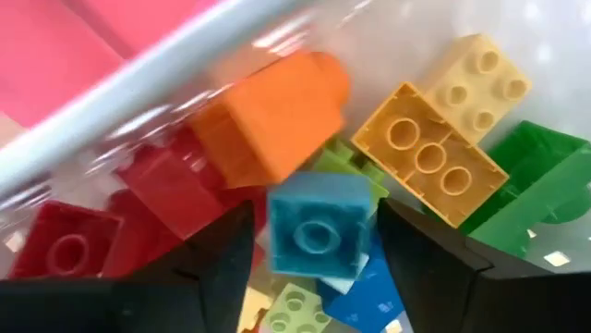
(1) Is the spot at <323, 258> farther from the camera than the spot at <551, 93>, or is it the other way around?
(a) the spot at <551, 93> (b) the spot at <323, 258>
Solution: (a)
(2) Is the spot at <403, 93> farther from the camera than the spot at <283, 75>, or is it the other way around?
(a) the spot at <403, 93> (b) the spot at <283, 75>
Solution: (a)
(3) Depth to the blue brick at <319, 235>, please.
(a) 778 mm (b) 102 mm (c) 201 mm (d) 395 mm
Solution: (b)
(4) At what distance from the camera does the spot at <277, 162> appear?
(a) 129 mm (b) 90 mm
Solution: (b)
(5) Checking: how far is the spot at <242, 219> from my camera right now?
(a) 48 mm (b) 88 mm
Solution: (b)
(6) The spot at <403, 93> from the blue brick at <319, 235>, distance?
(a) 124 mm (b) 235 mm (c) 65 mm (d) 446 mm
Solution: (c)
